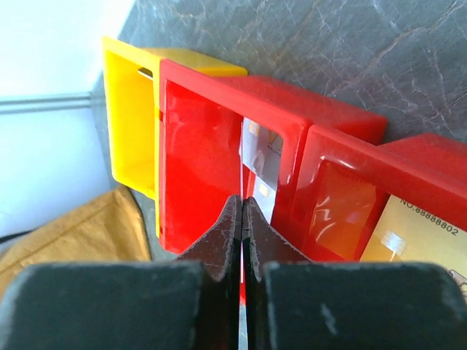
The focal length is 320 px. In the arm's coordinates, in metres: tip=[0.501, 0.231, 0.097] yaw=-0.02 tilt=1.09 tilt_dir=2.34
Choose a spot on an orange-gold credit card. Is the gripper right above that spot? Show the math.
Orange-gold credit card: pixel (408, 233)
Spot straight below the gripper: (347, 178)
Gap right in the image ≈ 0.052 m
Gap up in the image ≈ -0.011 m
Image right, in the arm's axes = (cos(yaw), sin(yaw)) = (cos(-0.02), sin(-0.02)) = (1.000, -0.020)
Image up, in the arm's axes = (-sin(yaw), cos(yaw)) = (0.020, 1.000)
Move = gap right * image right + gap up * image up = 0.052 * (1.000, -0.020) + (-0.011) * (0.020, 1.000) = (0.052, -0.012) m
Target = tip + move = (0.501, 0.231) + (0.052, -0.012) = (0.553, 0.219) m
Distance to move = sqrt(0.052^2 + (-0.012)^2) = 0.053 m
Lined up (within 0.02 m)? 0.053 >= 0.02, so no
